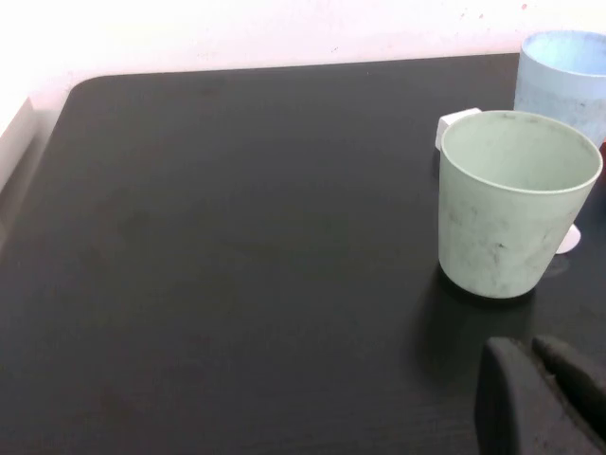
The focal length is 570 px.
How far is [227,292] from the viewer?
1.128ft

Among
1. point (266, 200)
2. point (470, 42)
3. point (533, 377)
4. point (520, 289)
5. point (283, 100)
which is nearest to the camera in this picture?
point (533, 377)

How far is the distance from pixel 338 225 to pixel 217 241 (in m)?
0.082

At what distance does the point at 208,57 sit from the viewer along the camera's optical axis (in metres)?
0.583

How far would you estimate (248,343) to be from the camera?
1.028 feet

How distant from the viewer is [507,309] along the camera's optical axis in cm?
33.1

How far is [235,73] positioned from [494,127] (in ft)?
1.056

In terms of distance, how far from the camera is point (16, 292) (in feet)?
1.136

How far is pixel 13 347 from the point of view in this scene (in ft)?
1.031

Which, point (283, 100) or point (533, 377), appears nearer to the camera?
point (533, 377)

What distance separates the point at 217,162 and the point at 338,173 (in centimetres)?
9.6

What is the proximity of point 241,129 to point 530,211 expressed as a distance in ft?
0.920

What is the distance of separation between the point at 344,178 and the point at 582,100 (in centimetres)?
16.8

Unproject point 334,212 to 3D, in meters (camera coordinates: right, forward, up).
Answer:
(0.021, 0.403, 0.014)

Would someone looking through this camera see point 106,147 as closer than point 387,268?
No

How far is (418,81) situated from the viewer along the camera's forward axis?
0.561 metres

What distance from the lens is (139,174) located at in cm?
44.1

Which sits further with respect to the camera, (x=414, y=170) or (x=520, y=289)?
(x=414, y=170)

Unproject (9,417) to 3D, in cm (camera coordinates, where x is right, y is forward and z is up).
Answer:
(-14.3, 28.0, -8.9)

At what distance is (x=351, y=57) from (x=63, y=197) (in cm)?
33.0

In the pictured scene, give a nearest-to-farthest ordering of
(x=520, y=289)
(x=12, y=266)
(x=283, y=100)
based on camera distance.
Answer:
(x=520, y=289) → (x=12, y=266) → (x=283, y=100)

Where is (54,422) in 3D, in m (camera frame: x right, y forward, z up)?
(-0.120, 0.278, -0.091)

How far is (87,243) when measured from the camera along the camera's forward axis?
38.0 cm
